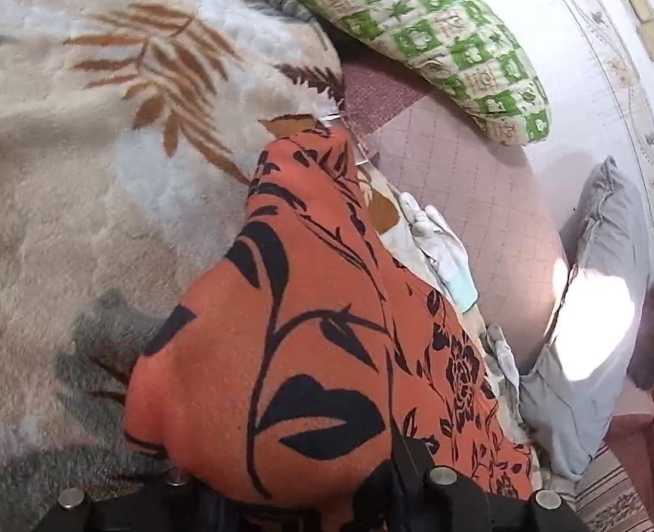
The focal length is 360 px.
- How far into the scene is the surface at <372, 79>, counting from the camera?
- 40.1 centimetres
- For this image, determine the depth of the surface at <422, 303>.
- 25.0 centimetres
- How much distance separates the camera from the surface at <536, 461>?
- 45.5 centimetres
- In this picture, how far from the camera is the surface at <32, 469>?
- 5.8 centimetres
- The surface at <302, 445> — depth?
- 7.4 centimetres
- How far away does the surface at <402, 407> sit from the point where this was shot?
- 18.1 centimetres
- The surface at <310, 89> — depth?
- 33.7 centimetres
